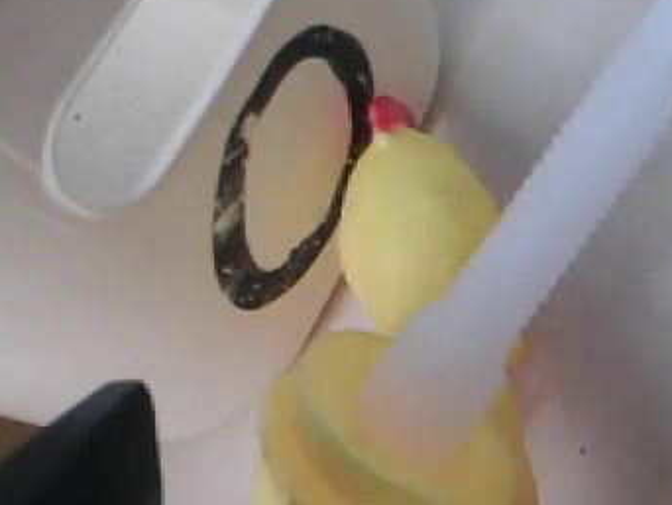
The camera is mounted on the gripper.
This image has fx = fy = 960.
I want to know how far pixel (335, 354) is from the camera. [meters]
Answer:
It's about 0.144 m away.
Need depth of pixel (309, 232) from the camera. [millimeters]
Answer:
It's roughly 232 mm from the lens.
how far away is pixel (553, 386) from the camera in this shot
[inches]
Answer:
Its depth is about 9.1 in.
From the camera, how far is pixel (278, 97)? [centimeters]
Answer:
Its depth is about 20.1 cm.
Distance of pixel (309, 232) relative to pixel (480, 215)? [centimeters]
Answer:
Estimated: 4.5 cm.
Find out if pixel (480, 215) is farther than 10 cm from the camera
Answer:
Yes.
